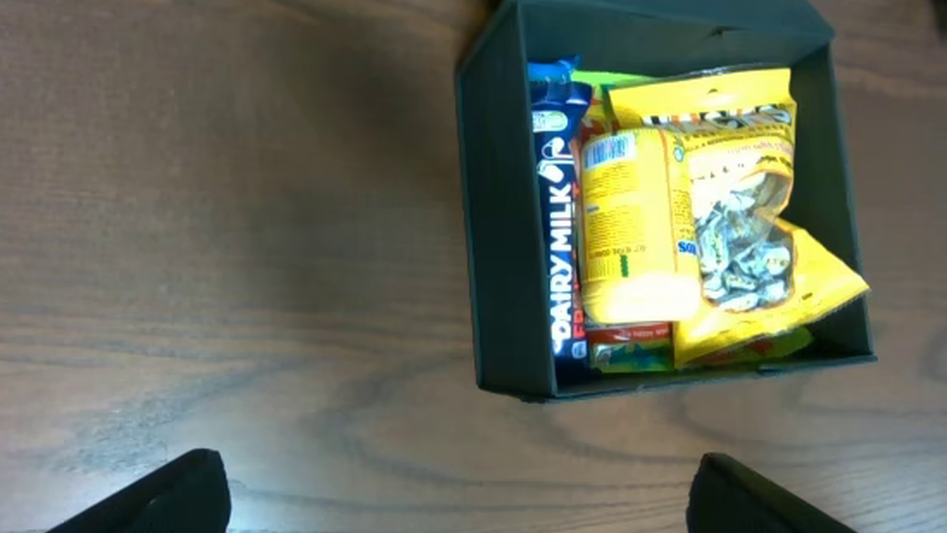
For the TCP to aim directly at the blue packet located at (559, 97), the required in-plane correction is 51 mm right and 33 mm up.
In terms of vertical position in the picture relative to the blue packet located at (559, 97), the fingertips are further down.
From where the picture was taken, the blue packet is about 273 mm away.
